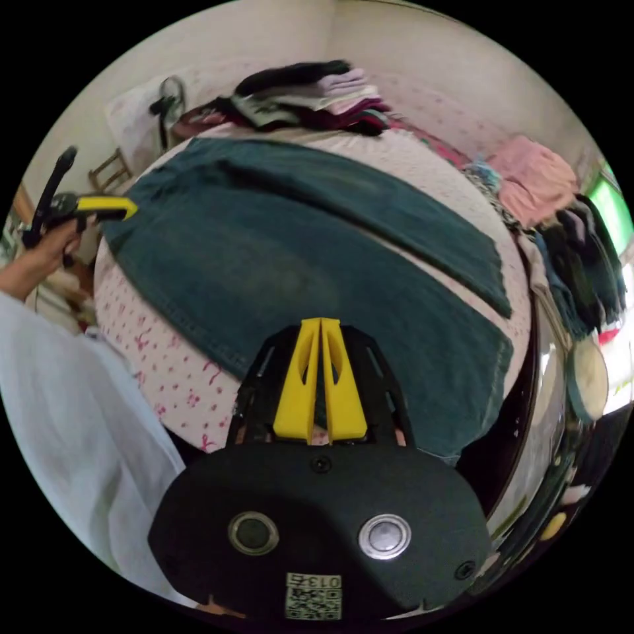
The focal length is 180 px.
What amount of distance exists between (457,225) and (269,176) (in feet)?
1.653

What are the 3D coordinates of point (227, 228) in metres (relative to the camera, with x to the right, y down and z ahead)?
(-0.168, -0.169, 0.291)

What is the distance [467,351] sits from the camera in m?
0.269

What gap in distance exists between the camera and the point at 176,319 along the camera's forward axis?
230 millimetres

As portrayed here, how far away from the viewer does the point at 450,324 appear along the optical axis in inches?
11.11

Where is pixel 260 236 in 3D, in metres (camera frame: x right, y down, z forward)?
(-0.101, -0.144, 0.291)

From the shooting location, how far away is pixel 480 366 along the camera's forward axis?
262mm

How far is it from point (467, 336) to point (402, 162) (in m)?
0.681

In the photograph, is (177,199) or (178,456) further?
(177,199)

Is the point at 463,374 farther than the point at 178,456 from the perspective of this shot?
Yes

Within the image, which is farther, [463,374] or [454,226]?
[454,226]

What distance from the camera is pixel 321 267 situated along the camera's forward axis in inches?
11.16

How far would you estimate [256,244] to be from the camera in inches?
11.21

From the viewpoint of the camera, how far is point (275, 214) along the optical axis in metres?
0.312

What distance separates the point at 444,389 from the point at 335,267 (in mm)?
266

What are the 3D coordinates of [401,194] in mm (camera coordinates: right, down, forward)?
(218, -333, 394)

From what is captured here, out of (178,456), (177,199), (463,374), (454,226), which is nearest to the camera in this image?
(178,456)

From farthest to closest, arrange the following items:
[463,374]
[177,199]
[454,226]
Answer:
1. [454,226]
2. [177,199]
3. [463,374]

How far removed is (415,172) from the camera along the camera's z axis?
495 millimetres

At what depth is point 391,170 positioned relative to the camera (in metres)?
0.459

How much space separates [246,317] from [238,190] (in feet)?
1.009

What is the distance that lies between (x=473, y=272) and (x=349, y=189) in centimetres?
35.0

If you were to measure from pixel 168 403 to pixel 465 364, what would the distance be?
1.561 ft
